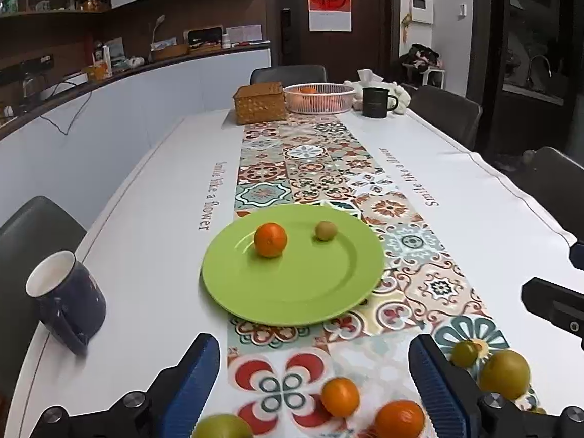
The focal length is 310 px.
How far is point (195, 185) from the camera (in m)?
0.58
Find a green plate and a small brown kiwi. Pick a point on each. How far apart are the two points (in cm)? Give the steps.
Green plate: at (293, 288), depth ≈ 35.1 cm
Small brown kiwi: at (325, 230), depth ≈ 40.3 cm
Offset in the image plane ≈ 8.0 cm
Depth offset = 40.3 - 35.1 = 5.2 cm
Total distance = sqrt(offset in the image plane^2 + depth offset^2) = sqrt(8.0^2 + 5.2^2) = 9.5 cm
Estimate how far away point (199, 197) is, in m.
0.54
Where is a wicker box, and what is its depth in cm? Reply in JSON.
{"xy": [261, 104], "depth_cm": 86.8}
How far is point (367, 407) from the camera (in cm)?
24.4
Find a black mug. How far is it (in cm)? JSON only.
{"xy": [376, 102], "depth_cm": 89.2}
